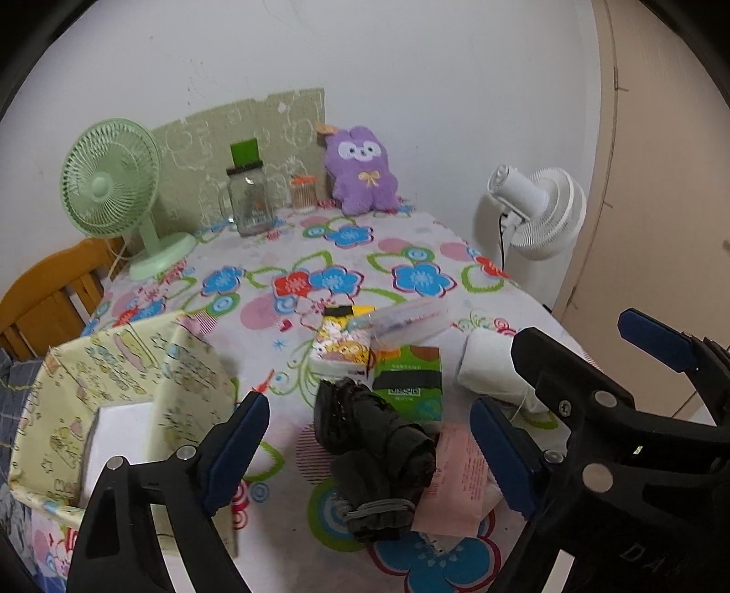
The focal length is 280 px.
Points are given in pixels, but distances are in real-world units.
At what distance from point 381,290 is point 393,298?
2.0cm

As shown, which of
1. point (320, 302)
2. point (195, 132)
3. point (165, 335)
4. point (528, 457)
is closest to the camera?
point (528, 457)

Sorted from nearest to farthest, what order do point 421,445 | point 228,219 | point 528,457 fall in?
point 528,457 < point 421,445 < point 228,219

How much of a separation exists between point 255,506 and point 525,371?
0.190 metres

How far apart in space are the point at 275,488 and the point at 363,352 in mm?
131

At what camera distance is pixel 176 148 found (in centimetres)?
43.0

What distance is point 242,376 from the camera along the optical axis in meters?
0.246

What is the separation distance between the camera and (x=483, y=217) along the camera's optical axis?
0.812 m

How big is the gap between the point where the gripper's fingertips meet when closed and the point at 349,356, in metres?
0.102

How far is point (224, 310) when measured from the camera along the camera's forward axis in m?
0.324

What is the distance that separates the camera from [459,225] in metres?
0.805

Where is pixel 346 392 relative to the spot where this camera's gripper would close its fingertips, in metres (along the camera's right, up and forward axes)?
(-0.013, -0.011, 0.039)

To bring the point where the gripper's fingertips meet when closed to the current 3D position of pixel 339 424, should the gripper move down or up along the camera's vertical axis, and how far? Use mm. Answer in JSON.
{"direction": "down", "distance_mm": 31}

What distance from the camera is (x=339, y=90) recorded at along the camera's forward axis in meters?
0.474

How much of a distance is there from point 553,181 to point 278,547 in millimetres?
882

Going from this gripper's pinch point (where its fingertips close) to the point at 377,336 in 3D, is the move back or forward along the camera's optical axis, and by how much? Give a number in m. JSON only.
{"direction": "forward", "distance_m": 0.104}

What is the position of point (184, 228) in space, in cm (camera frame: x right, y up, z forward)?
(-44.7, 22.0, 55.2)

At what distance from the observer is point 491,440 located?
0.287 ft

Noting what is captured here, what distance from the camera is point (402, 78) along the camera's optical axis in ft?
1.584

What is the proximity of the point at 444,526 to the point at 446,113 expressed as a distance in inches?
31.76

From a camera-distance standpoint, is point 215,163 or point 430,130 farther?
point 430,130

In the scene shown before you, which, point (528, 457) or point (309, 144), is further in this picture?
point (309, 144)

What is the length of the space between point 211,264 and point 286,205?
0.874ft

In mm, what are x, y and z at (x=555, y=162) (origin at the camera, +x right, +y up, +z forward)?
(685, 570, 737)

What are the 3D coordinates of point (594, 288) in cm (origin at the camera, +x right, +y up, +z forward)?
(99.0, 13.2, 92.6)

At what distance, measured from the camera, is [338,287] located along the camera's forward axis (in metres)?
0.347

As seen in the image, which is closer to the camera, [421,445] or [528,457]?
[528,457]
